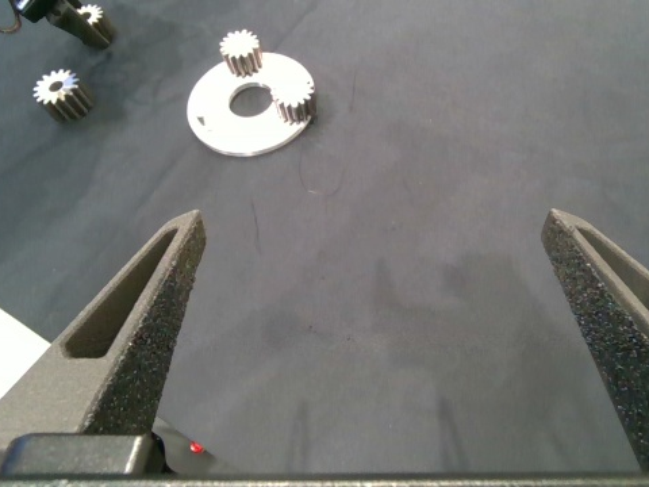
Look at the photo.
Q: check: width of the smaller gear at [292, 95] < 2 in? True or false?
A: true
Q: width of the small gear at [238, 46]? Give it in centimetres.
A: Somewhere near 4.0 cm.
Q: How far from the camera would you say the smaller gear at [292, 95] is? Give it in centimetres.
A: Estimated at 42.8 cm.
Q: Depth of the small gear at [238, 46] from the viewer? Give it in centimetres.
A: Close to 46.0 cm.
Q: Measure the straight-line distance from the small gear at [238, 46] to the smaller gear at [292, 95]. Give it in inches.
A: Close to 3.6 in.
